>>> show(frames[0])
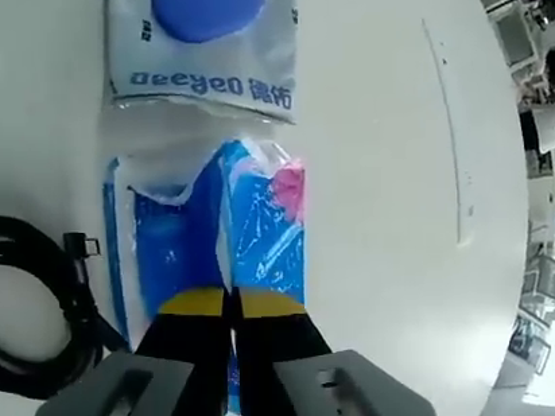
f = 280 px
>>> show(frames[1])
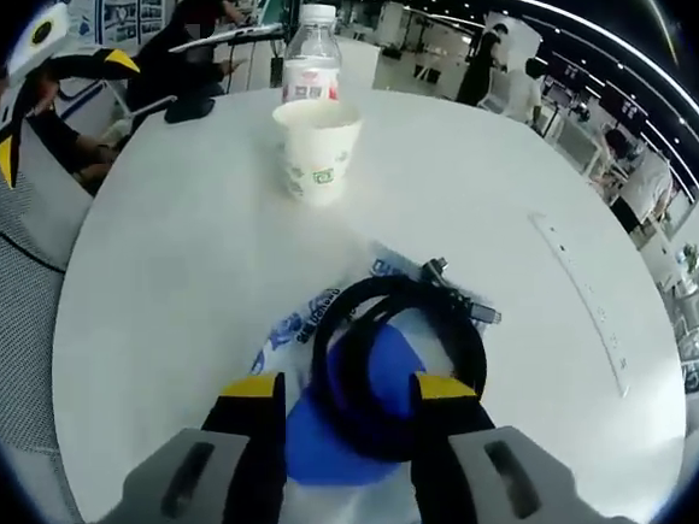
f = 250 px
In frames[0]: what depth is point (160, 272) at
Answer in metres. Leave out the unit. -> 0.129
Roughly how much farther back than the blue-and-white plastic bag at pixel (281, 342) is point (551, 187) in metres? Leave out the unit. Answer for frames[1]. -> 0.232
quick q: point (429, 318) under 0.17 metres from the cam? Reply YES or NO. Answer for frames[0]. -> NO
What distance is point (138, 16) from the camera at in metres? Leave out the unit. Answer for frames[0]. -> 0.118
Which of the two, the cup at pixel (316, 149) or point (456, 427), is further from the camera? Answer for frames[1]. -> cup at pixel (316, 149)
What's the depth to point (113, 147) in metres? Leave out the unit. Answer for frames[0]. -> 0.124
